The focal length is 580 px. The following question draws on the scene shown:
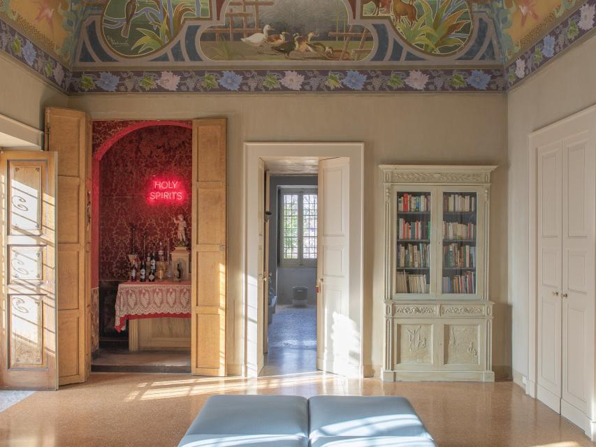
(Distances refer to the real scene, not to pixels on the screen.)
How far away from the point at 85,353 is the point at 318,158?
3643 mm

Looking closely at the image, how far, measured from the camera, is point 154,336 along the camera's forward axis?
8.17 metres

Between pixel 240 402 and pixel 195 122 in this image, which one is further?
pixel 195 122

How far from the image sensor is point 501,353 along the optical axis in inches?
278

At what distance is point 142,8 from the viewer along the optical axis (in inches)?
261

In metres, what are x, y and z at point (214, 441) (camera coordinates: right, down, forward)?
(-0.52, 1.37, 3.60)

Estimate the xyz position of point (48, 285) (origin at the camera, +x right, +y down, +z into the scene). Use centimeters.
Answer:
(-270, 67, 619)

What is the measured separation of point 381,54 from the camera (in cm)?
693

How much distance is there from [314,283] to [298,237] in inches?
47.0

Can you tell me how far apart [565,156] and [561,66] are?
0.88 m

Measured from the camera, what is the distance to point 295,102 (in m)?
7.09

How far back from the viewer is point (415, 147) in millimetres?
7085

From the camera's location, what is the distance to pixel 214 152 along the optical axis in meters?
6.96

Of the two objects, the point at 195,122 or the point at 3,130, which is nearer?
the point at 3,130

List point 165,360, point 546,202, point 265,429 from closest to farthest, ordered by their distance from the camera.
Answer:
1. point 265,429
2. point 546,202
3. point 165,360

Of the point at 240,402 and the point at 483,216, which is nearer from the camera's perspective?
the point at 240,402

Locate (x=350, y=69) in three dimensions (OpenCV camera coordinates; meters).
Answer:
(0.63, -1.86, 6.99)

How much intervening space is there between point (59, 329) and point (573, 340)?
211 inches

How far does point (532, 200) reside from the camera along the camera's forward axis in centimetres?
623

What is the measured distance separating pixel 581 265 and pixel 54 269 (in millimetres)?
5274

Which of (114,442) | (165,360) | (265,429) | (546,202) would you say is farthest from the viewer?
(165,360)

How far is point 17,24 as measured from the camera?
558 cm

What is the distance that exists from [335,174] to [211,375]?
2.90 meters
